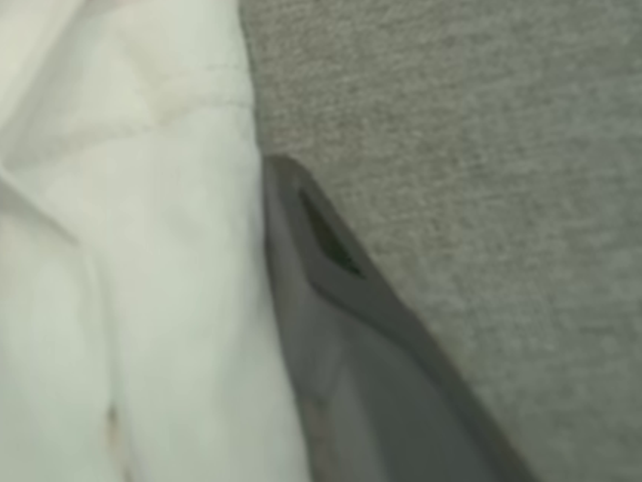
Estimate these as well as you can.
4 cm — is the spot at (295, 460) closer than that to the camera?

no

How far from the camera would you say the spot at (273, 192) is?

about 9.4 cm

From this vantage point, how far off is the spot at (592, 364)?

about 9.4 cm

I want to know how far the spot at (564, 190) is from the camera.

about 10.0 cm

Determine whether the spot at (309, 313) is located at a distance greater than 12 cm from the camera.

no

